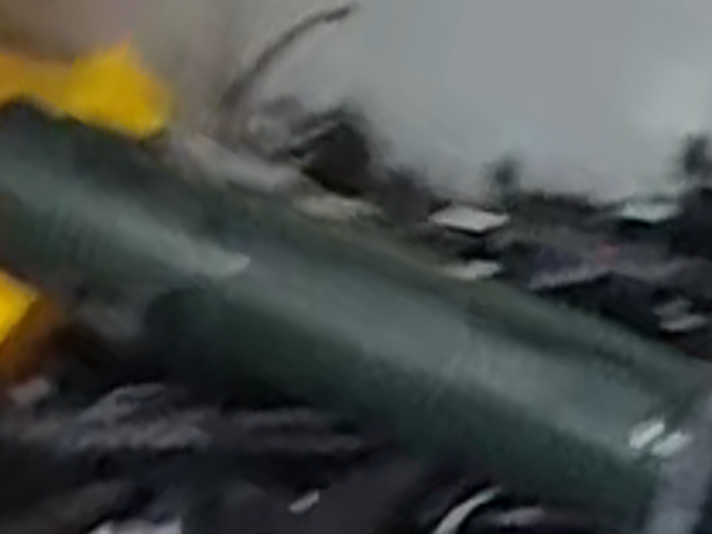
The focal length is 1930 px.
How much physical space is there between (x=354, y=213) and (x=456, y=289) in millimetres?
41

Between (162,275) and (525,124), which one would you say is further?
(525,124)

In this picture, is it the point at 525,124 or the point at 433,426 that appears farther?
the point at 525,124

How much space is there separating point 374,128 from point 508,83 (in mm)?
49

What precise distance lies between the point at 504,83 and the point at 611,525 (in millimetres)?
173

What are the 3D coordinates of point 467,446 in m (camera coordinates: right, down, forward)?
(0.025, 0.040, 0.427)

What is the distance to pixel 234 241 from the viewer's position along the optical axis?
1.409 ft

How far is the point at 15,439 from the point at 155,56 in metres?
0.184

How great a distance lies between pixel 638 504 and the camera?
0.411 m

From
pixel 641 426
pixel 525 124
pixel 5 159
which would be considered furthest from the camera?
pixel 525 124

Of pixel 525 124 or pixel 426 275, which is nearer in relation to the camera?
pixel 426 275

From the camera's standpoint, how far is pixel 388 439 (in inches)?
17.20

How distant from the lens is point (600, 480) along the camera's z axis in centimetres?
41.5

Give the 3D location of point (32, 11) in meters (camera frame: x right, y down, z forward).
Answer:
(-0.093, -0.073, 0.565)

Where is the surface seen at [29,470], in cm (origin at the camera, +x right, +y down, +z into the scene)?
(-7.5, 4.7, 44.8)

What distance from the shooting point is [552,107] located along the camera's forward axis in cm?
55.7

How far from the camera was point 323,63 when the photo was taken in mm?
569

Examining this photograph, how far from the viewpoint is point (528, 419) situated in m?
0.415

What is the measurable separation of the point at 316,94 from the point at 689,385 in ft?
0.653

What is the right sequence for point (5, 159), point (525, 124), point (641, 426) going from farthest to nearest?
point (525, 124)
point (5, 159)
point (641, 426)

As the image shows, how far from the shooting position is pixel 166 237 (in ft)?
1.423

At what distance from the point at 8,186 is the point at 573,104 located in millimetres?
180

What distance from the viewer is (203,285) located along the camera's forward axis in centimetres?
42.7
